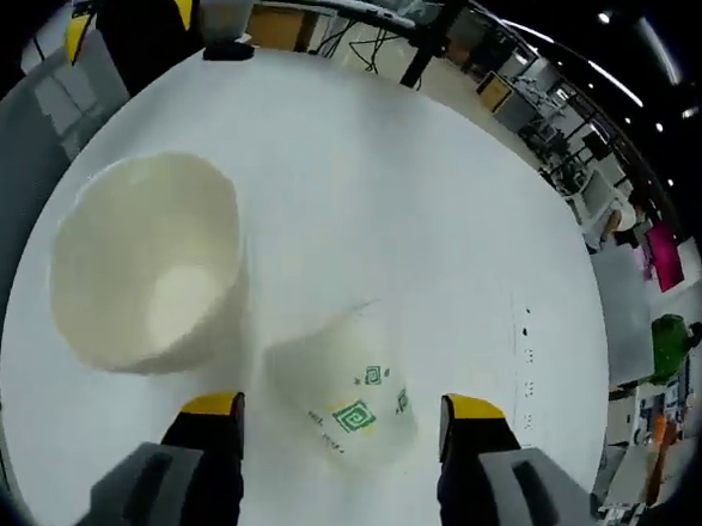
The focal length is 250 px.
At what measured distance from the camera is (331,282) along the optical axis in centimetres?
19.9

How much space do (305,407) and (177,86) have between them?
441mm

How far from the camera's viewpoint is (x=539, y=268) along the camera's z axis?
0.348 meters

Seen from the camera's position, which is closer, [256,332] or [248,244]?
[256,332]

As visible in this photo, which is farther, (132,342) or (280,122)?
(280,122)

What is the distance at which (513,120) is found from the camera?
130.24 inches

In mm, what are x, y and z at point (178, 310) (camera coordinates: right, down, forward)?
(-122, 33, 147)

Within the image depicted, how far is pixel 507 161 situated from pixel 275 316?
612mm

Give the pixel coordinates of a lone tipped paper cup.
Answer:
(346, 404)

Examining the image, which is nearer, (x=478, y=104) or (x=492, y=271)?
(x=492, y=271)

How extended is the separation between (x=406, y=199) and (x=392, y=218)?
0.039m

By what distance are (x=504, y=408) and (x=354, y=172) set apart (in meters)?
0.314

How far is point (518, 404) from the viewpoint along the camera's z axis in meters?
0.219

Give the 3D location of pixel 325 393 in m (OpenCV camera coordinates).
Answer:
(-0.017, 0.093, 0.161)

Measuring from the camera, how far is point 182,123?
213mm

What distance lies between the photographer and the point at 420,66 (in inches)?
17.47

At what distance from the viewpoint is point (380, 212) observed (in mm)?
251

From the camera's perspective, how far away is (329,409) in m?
0.157
